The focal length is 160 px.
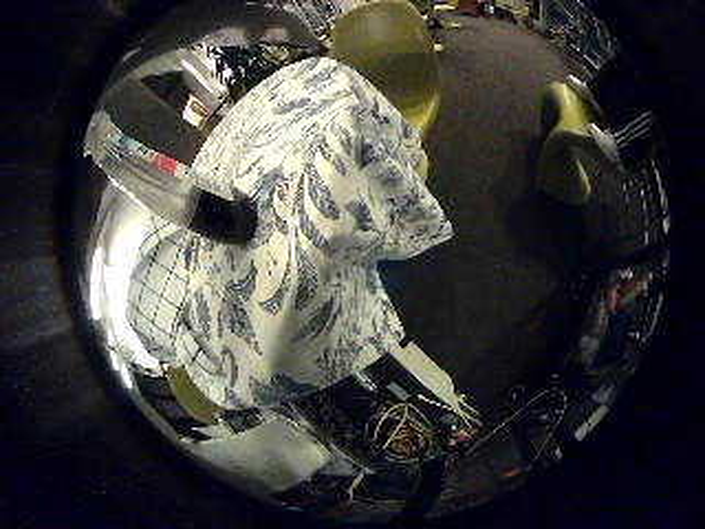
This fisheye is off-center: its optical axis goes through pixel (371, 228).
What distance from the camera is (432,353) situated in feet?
2.23

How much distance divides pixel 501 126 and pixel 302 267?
1.47 meters

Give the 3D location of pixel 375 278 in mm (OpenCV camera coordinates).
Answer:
(2, 161, 451)

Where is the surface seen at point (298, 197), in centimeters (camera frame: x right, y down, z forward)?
(-6.3, -2.0, 12.8)

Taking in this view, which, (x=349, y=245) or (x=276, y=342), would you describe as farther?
(x=349, y=245)

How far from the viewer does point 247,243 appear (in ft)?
0.45

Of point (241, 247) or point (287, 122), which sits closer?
point (241, 247)

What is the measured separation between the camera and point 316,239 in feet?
0.38

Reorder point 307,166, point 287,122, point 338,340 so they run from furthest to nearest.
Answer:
point 338,340, point 287,122, point 307,166

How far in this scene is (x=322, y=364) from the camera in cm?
15.3

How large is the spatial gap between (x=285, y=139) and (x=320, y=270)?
0.15 metres

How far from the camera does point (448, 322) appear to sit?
2.335 feet

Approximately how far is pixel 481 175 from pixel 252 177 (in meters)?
1.09

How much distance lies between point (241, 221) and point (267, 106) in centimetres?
27.5

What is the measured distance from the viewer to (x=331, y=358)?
17.4 cm

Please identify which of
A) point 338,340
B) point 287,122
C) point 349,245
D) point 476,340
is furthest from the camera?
point 476,340

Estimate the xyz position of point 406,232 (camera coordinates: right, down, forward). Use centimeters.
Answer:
(7.1, 2.5, 37.0)

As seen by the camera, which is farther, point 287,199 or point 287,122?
point 287,122

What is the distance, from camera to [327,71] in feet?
0.70

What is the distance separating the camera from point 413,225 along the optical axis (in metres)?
0.36

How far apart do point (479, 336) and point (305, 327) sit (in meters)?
0.93

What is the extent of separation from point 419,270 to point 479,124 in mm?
1109

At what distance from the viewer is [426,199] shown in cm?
30.3
